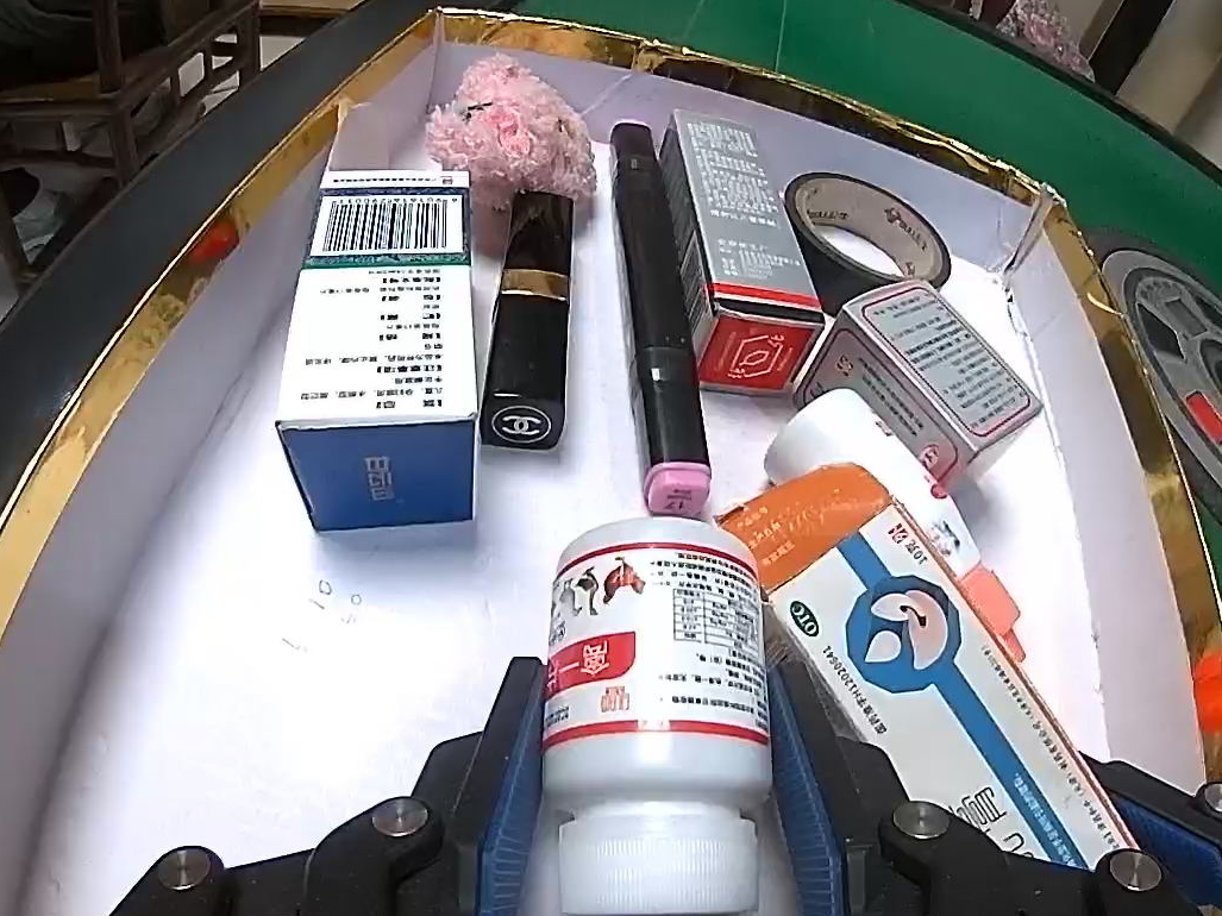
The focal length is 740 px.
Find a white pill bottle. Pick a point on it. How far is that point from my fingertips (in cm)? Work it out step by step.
Where the fingertips would meet: at (651, 703), depth ≈ 13.1 cm
White pill bottle: at (658, 673), depth ≈ 9.6 cm
Ahead = object depth - fingertip depth = 9.6 - 13.1 = -3.5 cm
Right of the fingertips ≈ 0.1 cm
Down from the fingertips ≈ -1.3 cm
Straight-line distance = sqrt(ahead^2 + right^2 + down^2) = sqrt((-3.5)^2 + 0.1^2 + (-1.3)^2) = 3.7 cm
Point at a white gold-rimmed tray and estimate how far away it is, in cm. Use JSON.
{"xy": [105, 685], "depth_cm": 10.3}
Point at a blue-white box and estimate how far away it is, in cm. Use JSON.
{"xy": [378, 352], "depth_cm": 11.5}
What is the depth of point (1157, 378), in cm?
24.4
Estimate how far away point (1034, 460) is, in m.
0.19
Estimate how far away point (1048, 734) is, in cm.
10.6
